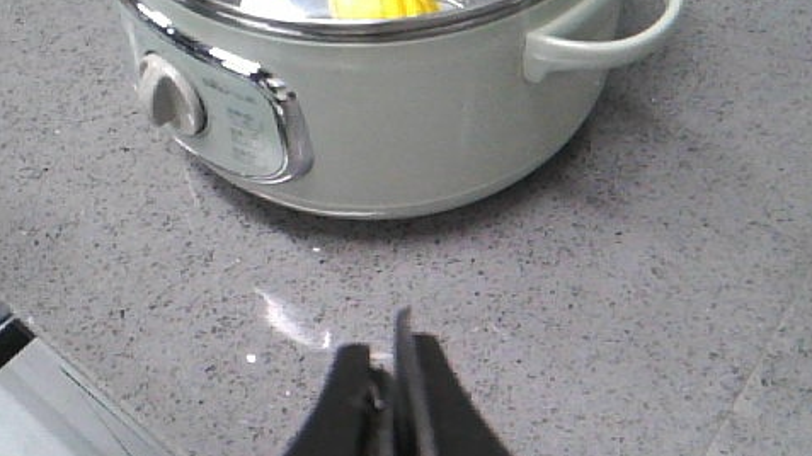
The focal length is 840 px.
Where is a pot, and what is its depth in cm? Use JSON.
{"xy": [397, 118], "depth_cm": 33.7}
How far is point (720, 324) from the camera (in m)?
0.380
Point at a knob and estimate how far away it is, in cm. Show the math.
Position in the image: (169, 101)
Edge pixels: (140, 63), (194, 133)
Size in pixels = sqrt((194 - 140)^2 + (133 - 63)^2) = 88 px
Actual size ≈ 4.1 cm
Depth = focal length * actual size / size in pixels = 840 * 4.1 / 88 = 39.1 cm
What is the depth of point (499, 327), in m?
0.383
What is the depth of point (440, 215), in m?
0.422
